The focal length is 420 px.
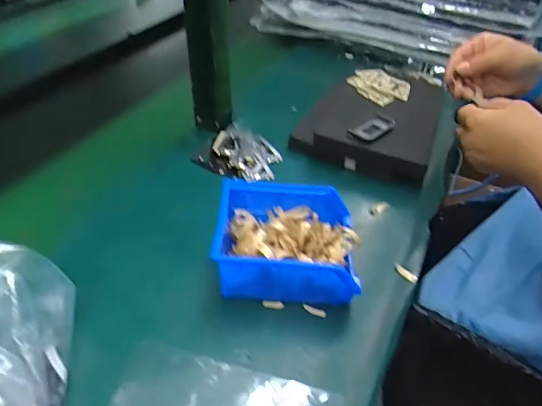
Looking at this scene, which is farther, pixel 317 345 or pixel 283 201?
pixel 283 201

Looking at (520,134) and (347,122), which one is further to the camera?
(347,122)

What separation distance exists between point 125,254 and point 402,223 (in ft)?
1.087

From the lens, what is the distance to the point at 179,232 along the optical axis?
1.573ft

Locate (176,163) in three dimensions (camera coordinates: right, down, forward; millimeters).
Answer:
(-128, -54, 573)

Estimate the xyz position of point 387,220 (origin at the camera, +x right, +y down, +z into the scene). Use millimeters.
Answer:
(148, 22, 535)

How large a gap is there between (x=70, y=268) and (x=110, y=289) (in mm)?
46

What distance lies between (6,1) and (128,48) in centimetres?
46.1

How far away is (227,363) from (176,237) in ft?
0.516

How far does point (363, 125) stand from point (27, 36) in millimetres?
846

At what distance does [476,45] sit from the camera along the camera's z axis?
0.541 metres

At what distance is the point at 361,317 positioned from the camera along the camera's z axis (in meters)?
0.408

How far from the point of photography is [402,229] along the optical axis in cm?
52.1

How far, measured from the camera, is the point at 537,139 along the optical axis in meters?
0.430

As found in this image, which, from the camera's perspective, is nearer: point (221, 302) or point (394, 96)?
point (221, 302)

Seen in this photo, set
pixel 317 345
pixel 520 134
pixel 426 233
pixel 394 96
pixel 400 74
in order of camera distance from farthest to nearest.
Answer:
pixel 400 74 → pixel 394 96 → pixel 426 233 → pixel 520 134 → pixel 317 345

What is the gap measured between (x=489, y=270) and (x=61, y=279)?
56.2 cm

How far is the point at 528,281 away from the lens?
1.842ft

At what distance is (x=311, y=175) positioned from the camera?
1.980 ft

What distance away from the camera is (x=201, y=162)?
0.574 meters

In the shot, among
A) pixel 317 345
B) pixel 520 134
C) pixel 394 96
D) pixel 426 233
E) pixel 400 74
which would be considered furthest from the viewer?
pixel 400 74

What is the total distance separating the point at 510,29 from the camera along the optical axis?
0.721 meters

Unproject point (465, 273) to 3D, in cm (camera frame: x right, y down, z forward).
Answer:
(30.0, 10.8, 65.2)
